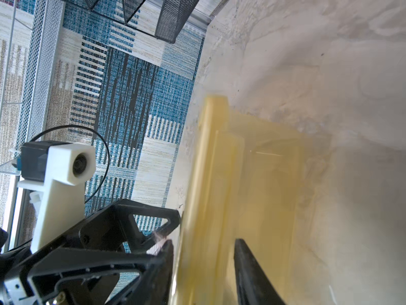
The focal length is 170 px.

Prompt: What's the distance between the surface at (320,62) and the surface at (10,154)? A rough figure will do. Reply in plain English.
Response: Looks like 69 cm.

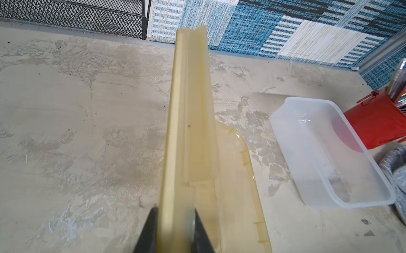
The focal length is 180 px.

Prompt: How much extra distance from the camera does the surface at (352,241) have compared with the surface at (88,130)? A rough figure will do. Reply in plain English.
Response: 9 cm, approximately.

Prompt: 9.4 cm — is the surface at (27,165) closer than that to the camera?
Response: nope

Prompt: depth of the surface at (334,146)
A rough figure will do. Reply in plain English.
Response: Somewhere near 46 cm.

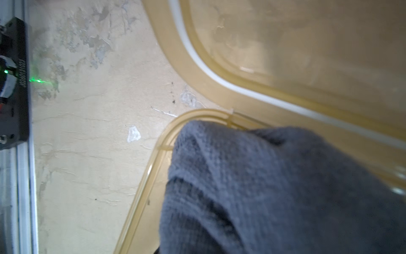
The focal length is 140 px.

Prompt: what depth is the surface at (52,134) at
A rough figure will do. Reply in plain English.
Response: Close to 19 cm.

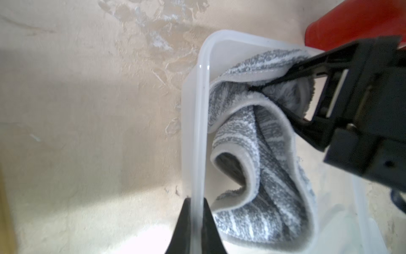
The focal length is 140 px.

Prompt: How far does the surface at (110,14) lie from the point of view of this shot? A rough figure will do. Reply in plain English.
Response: 15 cm, roughly.

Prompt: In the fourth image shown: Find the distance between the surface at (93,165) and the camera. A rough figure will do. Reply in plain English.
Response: The camera is 13 cm from the surface at (93,165).

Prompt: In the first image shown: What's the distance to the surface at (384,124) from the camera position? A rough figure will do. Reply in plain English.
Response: Estimated at 10 cm.

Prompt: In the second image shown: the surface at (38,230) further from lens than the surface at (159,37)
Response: nope

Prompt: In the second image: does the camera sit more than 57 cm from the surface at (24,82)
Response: nope

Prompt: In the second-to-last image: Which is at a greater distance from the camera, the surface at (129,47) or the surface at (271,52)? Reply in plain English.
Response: I'd go with the surface at (129,47).

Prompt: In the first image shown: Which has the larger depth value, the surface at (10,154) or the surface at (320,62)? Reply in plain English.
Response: The surface at (10,154).

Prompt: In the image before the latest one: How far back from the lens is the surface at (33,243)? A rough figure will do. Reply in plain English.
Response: About 19 cm.

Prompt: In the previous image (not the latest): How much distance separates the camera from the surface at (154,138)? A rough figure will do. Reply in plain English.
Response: About 14 cm from the camera.

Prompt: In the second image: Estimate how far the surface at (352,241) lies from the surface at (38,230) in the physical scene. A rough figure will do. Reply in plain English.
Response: Somewhere around 48 cm.

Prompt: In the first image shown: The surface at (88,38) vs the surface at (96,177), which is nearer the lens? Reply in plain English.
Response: Going with the surface at (88,38).

